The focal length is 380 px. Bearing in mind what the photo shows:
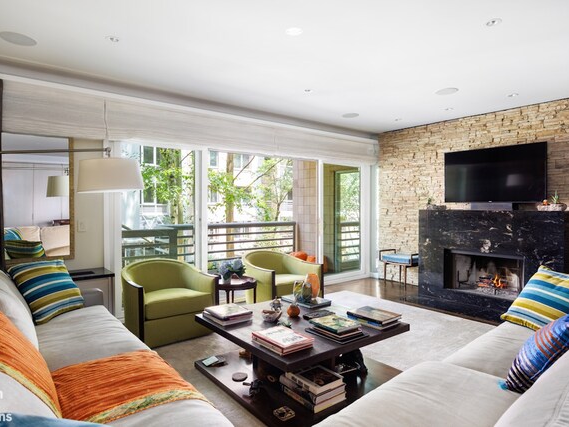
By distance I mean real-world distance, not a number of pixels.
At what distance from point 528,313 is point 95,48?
12.1 feet

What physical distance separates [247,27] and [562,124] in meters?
3.86

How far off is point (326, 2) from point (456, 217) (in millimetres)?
3464

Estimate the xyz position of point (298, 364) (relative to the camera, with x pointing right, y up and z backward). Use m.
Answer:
(0.07, -0.79, -2.01)

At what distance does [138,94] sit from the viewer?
401 centimetres

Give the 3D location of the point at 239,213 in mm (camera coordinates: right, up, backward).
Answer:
(-847, 0, -7193)

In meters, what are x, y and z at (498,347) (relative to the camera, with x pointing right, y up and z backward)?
(1.20, -0.75, -2.14)

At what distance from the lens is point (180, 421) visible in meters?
1.42

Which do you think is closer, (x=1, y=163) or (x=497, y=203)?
(x=1, y=163)

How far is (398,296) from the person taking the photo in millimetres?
5201

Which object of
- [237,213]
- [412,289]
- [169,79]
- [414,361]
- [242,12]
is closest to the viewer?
[242,12]

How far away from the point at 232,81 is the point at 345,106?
1.60 metres

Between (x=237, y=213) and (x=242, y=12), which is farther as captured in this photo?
(x=237, y=213)

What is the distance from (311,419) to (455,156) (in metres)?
4.30

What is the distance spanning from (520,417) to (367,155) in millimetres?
5582

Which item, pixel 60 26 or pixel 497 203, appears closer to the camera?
pixel 60 26

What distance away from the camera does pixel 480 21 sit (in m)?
2.59

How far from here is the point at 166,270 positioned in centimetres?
383

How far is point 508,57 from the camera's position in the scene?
319 centimetres

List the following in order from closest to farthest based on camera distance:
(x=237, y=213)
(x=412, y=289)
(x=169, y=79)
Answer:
(x=169, y=79), (x=412, y=289), (x=237, y=213)

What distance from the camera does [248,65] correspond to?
11.1 ft

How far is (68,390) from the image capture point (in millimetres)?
1673

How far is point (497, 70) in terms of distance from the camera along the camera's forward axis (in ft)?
11.5
